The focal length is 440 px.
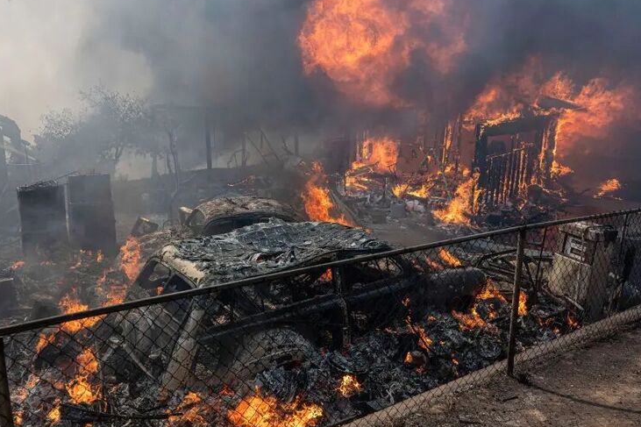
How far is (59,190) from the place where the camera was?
12.7 m

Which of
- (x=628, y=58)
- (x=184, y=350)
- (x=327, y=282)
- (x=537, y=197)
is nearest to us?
(x=184, y=350)

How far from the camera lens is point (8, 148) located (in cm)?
3152

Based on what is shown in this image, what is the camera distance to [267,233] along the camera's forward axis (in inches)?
242

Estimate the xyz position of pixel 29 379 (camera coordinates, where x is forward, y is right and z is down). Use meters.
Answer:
(5.74, -3.62, 2.07)

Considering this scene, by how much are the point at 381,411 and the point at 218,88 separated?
24075 mm

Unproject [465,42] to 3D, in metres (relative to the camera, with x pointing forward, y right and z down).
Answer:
(22.64, 7.67, -9.06)

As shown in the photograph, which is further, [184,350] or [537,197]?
[537,197]

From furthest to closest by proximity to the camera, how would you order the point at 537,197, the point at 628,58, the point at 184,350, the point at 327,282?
the point at 628,58, the point at 537,197, the point at 327,282, the point at 184,350

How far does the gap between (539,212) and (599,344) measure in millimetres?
12548

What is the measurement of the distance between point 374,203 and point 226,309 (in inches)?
555

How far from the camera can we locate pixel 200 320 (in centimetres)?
424

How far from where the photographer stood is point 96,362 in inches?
207

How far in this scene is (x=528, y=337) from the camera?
599 cm

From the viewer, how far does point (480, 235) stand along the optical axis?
3583 millimetres

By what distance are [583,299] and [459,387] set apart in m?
3.46

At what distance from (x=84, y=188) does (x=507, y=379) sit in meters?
12.1

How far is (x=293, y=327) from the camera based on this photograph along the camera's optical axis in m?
4.48

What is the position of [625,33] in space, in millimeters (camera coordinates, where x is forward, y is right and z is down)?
(22667, 16579, -9771)

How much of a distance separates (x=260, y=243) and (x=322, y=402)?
91.5 inches

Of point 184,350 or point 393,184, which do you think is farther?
point 393,184

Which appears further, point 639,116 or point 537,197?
point 639,116

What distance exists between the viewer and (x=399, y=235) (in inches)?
579
